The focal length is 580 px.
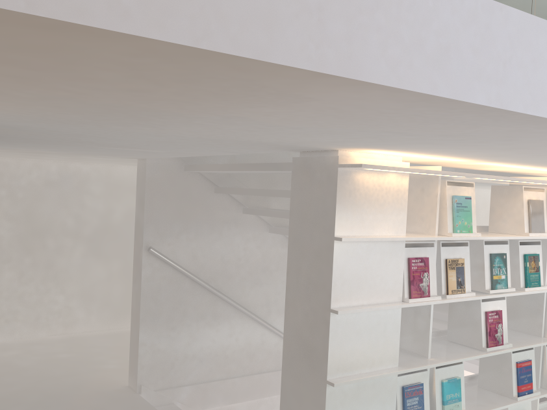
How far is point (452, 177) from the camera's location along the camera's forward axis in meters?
3.11

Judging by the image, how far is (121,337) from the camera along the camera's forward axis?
603 centimetres

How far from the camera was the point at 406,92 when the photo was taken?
112 centimetres

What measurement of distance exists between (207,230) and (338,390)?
2323mm

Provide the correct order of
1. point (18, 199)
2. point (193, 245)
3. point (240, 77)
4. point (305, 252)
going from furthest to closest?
point (18, 199) → point (193, 245) → point (305, 252) → point (240, 77)

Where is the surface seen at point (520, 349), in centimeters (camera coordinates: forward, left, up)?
(343, -146, -85)

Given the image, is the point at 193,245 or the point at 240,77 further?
the point at 193,245

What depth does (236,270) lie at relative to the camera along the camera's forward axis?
4.92m

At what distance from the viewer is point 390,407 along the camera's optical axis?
2879mm

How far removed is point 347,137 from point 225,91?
3.08ft

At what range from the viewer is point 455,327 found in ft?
11.3

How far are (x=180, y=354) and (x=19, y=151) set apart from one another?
2011 millimetres

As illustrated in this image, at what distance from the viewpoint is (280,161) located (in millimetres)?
5094

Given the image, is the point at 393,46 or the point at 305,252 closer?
the point at 393,46

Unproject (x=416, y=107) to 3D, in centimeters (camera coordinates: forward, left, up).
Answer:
(130, -32, 22)

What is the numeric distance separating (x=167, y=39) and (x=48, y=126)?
1.53 m

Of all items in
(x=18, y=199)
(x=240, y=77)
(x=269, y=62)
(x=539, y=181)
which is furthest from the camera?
(x=18, y=199)

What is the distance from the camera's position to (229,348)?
4920 mm

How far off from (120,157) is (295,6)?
3642 millimetres

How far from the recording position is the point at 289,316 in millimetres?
2870

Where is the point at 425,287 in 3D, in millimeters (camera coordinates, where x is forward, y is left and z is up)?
(2965, -778, -420)

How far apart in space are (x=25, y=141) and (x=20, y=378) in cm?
248

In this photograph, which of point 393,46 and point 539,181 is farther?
point 539,181
